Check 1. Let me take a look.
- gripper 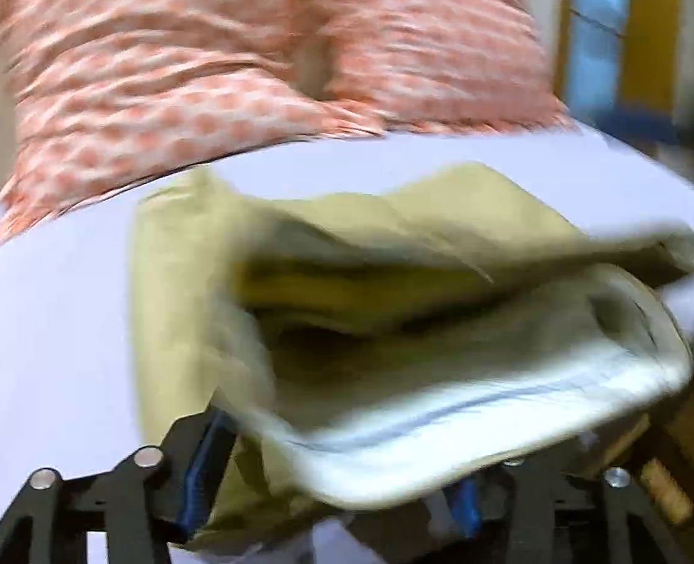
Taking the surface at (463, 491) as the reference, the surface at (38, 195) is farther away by 0.25 metres.
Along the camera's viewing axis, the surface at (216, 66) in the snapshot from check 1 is 0.42 metres out.
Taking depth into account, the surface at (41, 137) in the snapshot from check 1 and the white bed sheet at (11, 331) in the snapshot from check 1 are 0.28 metres apart.
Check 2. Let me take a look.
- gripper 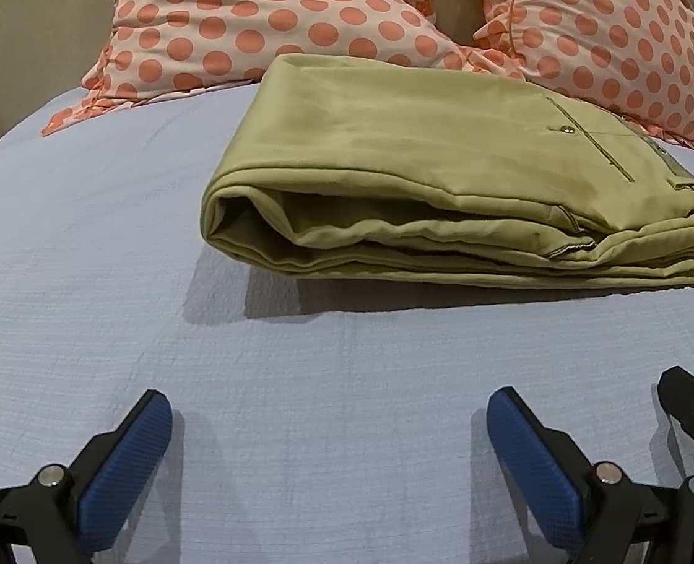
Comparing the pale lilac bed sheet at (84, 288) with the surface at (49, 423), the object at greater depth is the pale lilac bed sheet at (84, 288).
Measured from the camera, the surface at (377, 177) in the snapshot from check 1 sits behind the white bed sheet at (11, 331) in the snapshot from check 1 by 0.17 metres.
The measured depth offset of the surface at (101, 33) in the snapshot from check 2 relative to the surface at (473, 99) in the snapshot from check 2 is 0.17 metres.
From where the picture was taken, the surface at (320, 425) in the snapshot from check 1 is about 0.09 metres away.
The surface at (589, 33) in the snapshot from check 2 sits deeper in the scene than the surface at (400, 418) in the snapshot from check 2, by 0.20 metres.
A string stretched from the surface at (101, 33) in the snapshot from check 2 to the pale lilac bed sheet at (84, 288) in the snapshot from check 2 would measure 0.55 metres.
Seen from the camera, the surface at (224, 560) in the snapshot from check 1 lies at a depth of 0.11 metres.
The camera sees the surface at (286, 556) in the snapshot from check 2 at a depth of 0.08 metres.
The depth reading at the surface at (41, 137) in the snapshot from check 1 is 0.33 metres.
